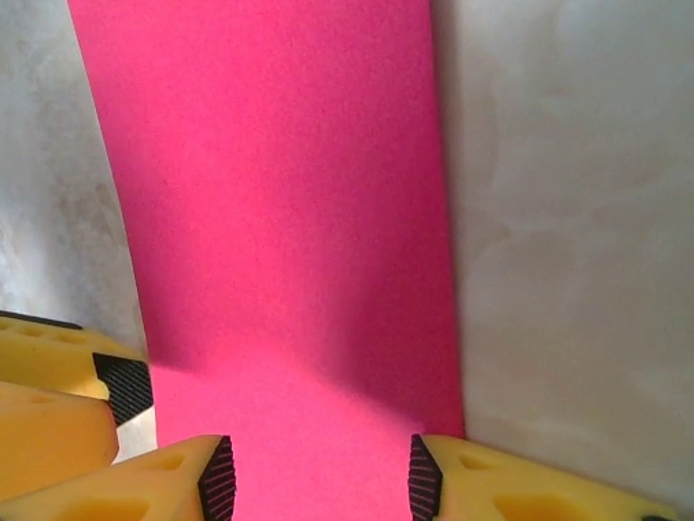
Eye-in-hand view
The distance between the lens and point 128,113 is 13.3 cm.
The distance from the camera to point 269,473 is 12.5 cm.
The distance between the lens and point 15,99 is 20.0 cm.
